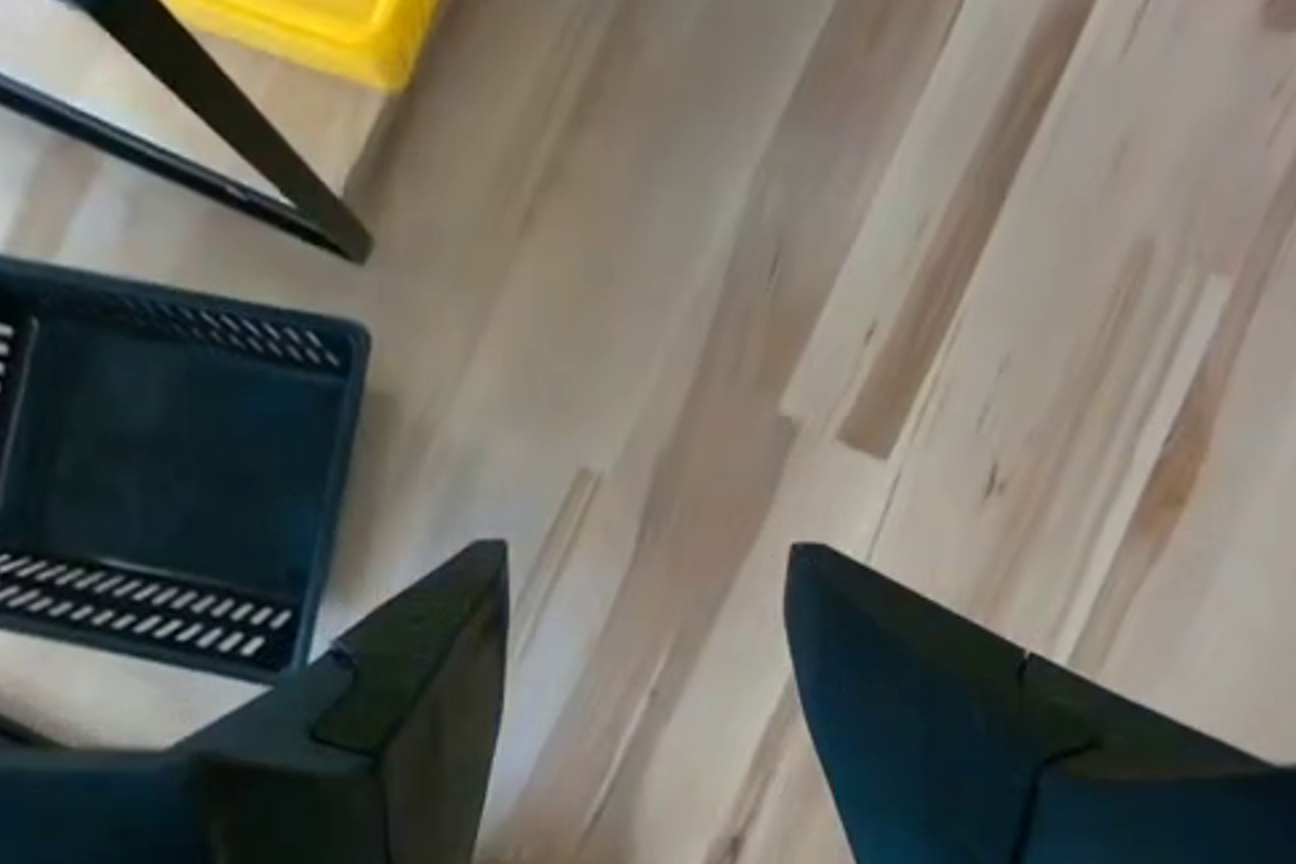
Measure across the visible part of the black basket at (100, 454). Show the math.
True size: about 11.3 cm
Edges: (56, 638), (130, 281)
Size in the image = sqrt((130 - 56)^2 + (638 - 281)^2) = 365 px
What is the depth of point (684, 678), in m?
0.31
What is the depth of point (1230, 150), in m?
0.32
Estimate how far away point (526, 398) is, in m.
0.32
